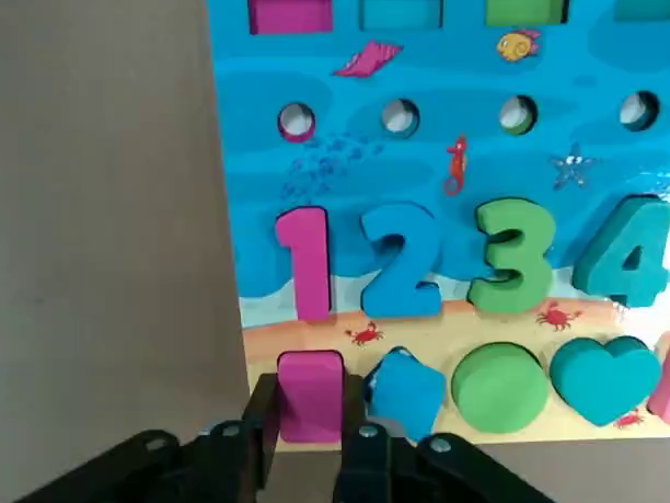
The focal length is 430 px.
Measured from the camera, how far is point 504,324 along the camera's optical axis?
0.136 meters

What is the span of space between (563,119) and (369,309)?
7.7cm

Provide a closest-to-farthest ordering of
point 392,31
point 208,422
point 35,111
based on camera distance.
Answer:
point 392,31 → point 35,111 → point 208,422

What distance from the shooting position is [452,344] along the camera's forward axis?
138 millimetres

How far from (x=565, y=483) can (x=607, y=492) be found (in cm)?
1.9

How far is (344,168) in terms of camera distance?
12.2cm

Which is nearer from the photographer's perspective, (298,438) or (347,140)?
(347,140)

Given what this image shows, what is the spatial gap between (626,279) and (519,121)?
5.7cm

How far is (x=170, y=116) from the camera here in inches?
5.58

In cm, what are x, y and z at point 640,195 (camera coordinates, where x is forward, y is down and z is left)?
(12.3, -1.6, -8.9)

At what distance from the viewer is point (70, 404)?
171 mm

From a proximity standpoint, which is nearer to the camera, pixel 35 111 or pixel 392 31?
pixel 392 31

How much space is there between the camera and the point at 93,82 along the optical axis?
0.139 metres

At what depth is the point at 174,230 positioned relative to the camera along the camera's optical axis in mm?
152

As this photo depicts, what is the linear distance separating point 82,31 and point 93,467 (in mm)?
128

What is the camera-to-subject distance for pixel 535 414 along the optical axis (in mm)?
139

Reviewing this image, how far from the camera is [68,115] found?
141 millimetres

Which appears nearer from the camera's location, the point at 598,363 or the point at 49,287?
the point at 598,363

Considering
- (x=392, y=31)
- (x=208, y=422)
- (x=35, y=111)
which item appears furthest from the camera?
(x=208, y=422)

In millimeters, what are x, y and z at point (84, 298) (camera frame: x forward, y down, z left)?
(159, 18, 94)

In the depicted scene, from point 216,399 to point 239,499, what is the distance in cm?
9.2

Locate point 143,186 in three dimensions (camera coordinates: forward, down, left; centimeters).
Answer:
(14.8, -2.2, 6.7)

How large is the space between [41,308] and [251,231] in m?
0.096
